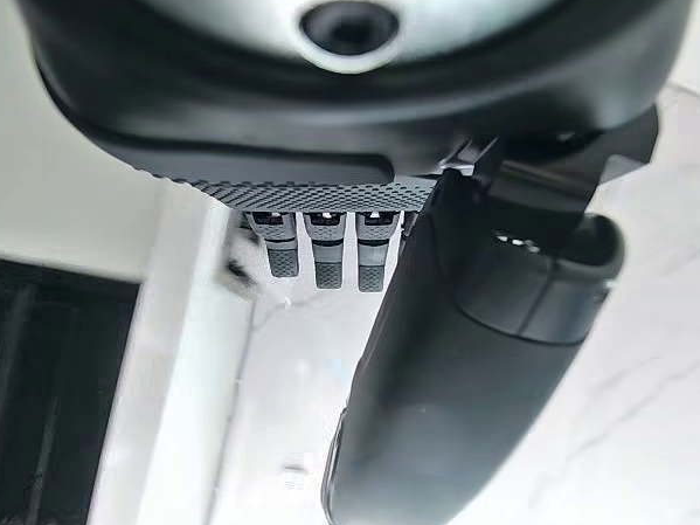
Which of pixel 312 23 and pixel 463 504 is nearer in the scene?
pixel 312 23

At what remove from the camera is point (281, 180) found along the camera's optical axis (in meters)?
0.070

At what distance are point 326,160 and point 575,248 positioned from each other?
0.043 m

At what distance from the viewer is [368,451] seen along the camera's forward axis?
8.3 centimetres

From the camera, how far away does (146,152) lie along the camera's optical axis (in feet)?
0.201

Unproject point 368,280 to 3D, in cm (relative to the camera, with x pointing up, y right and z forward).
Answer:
(-0.9, 1.0, 19.1)

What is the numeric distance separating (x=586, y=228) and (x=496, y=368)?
28 millimetres

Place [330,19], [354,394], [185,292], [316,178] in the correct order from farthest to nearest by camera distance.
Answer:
[185,292], [354,394], [316,178], [330,19]

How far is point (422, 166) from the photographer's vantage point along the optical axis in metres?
0.066

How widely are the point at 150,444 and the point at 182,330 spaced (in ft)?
0.343

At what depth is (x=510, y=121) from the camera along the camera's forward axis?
54 millimetres

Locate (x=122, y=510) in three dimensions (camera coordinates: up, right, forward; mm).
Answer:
(-219, -201, 306)

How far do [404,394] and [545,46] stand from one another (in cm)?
6.2

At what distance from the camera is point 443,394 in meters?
0.069

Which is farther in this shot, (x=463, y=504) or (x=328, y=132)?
(x=463, y=504)

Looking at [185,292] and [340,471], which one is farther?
[185,292]

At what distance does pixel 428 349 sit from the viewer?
66mm

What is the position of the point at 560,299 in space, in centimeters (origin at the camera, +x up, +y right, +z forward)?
(-0.6, 3.4, 5.6)

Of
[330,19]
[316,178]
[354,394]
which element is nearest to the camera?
[330,19]

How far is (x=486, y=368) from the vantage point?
6.4cm

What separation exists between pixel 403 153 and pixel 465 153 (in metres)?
0.010

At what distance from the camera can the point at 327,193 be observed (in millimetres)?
101
